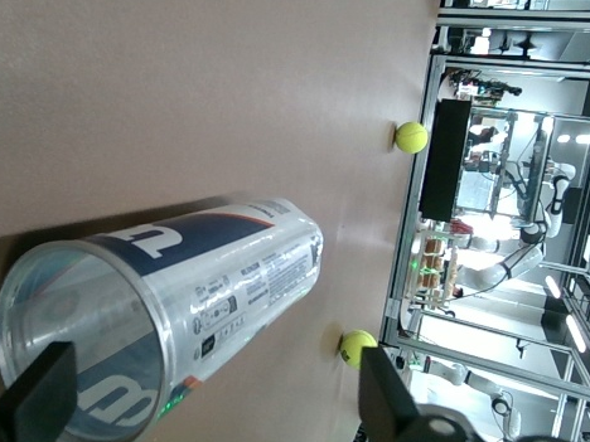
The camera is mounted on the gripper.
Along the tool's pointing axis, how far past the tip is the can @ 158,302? about 0.010 m
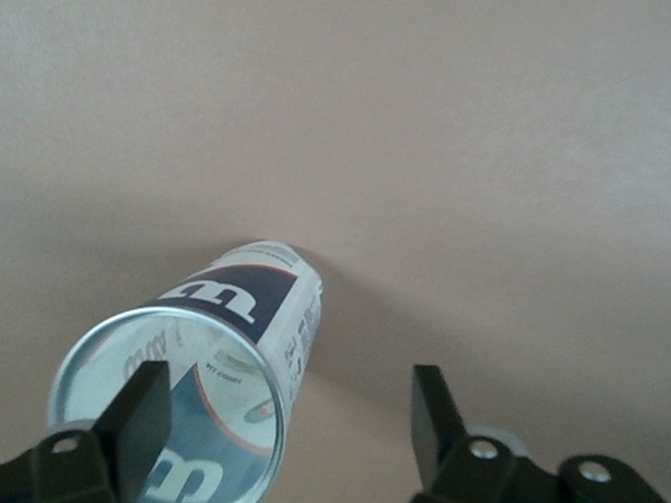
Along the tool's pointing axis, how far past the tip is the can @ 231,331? about 0.025 m
